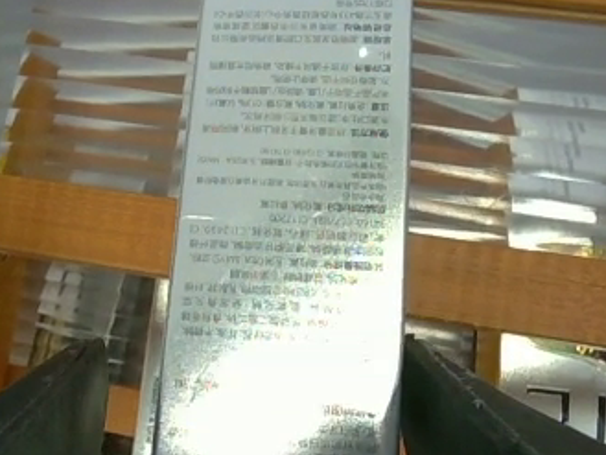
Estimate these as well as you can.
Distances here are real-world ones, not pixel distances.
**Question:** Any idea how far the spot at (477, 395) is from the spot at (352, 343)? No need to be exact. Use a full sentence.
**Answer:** The 3D distance between the spot at (477, 395) and the spot at (352, 343) comes to 1 inch.

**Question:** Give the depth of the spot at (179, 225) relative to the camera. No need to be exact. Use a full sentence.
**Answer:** The depth of the spot at (179, 225) is 5 inches.

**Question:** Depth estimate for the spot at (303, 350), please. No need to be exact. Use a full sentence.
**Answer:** From the viewpoint of this photo, the spot at (303, 350) is 5 inches away.

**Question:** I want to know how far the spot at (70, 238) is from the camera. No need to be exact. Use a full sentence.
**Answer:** The spot at (70, 238) has a depth from the camera of 7 inches.

